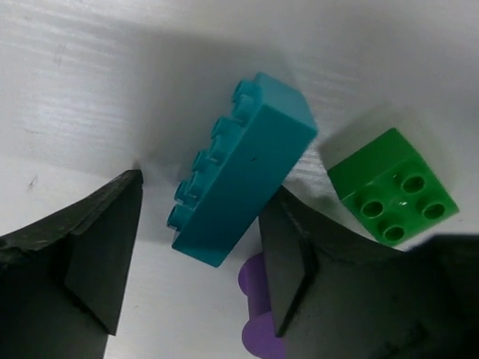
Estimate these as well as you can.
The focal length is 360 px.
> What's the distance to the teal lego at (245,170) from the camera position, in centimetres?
roughly 11.5 cm
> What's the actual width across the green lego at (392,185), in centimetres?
roughly 3.1 cm
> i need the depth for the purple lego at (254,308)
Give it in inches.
roughly 6.0 in
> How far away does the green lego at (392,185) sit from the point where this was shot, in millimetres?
roughly 128 mm
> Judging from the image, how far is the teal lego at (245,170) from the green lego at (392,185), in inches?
roughly 2.2 in
